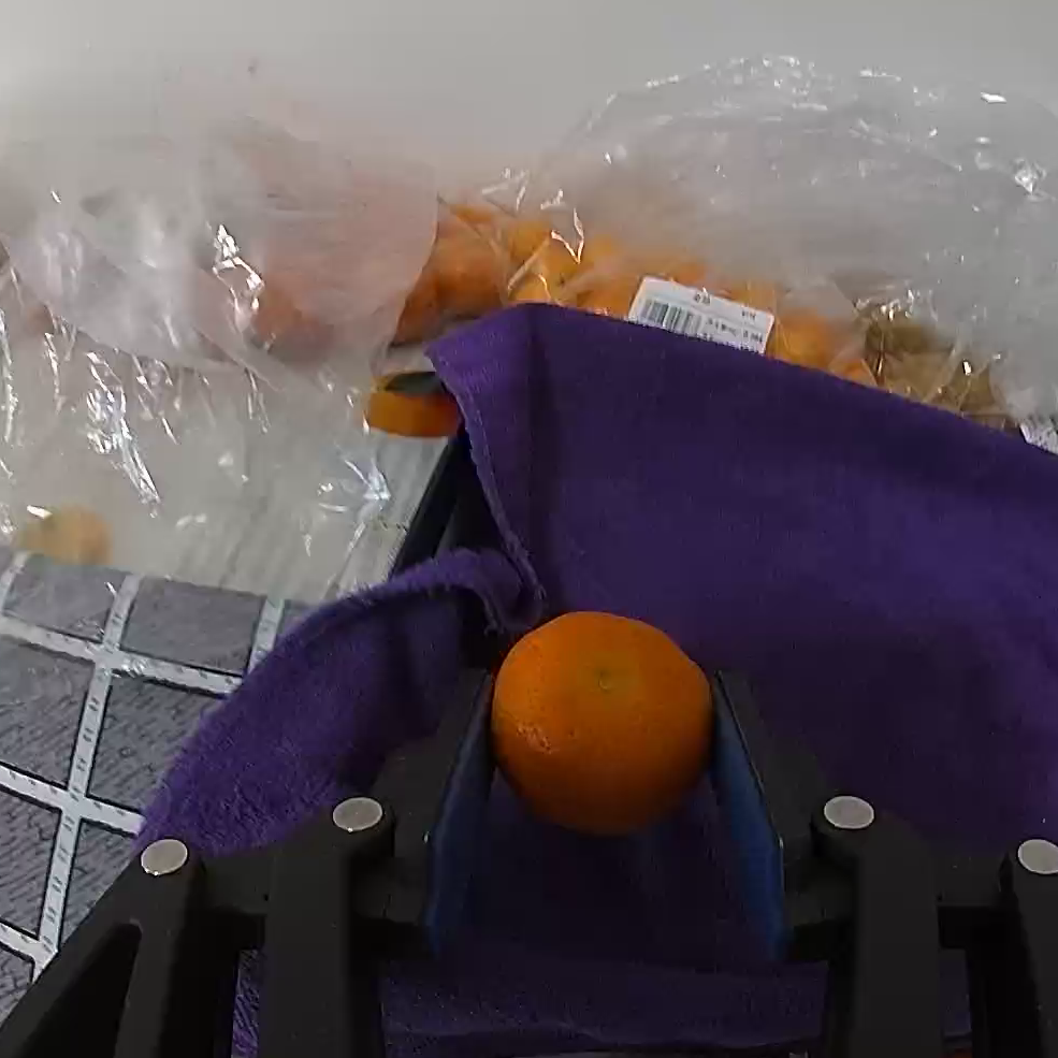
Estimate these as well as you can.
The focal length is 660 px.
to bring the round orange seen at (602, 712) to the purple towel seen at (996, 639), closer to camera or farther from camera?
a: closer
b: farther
b
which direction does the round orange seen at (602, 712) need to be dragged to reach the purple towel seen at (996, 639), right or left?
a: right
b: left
a
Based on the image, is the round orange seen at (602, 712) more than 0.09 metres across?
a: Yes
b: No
b
